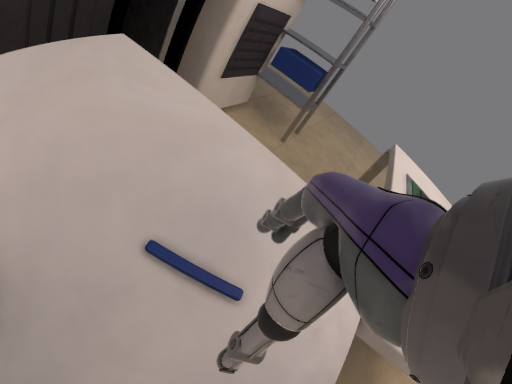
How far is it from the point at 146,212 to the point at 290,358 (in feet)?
0.918

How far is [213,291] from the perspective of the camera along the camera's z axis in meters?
0.298

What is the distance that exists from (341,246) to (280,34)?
2.110 m

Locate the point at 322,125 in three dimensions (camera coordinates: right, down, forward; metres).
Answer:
(0.809, -0.809, 2.887)

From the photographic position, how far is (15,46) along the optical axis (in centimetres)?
65.0

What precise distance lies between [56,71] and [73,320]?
1.749 feet

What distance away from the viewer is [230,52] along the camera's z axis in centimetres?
147.1

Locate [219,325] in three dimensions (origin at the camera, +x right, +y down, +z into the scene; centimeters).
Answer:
(-4.4, 16.2, 27.1)

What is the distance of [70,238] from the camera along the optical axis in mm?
244

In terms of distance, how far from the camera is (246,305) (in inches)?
12.01

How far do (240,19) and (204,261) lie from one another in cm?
147.8

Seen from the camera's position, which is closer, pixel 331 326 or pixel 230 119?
pixel 331 326

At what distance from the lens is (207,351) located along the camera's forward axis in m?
0.243

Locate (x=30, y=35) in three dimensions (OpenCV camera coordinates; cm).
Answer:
(-109.2, -75.8, 67.4)

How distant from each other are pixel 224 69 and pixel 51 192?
1555 mm

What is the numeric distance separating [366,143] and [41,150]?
3674 mm

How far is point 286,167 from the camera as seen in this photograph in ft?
1.803

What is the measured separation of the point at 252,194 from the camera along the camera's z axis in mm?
444

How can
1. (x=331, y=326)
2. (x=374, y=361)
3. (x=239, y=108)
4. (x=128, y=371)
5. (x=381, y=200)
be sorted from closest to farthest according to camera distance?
(x=381, y=200)
(x=128, y=371)
(x=331, y=326)
(x=374, y=361)
(x=239, y=108)

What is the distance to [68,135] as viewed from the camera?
32.6cm

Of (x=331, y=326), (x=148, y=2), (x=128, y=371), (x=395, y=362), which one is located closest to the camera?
(x=128, y=371)

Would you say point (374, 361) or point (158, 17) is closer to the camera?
point (158, 17)

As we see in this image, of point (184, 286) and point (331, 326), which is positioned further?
point (331, 326)
